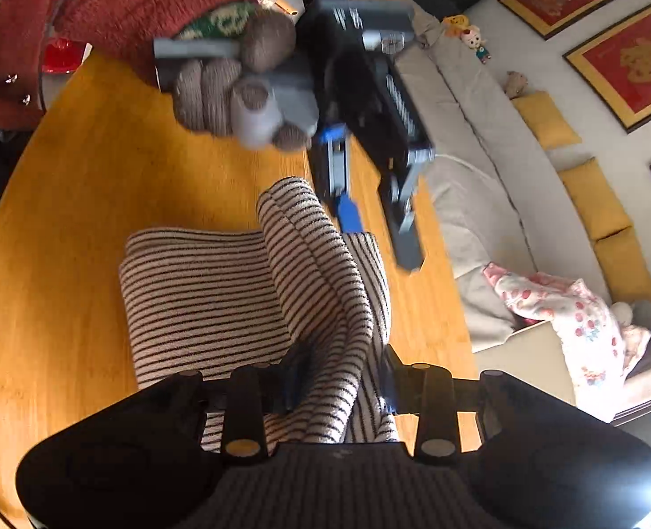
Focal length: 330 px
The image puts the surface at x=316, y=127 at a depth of 211 millimetres.
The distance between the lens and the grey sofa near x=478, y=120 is 1590 millimetres.
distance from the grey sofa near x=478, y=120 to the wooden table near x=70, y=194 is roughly 1899 millimetres
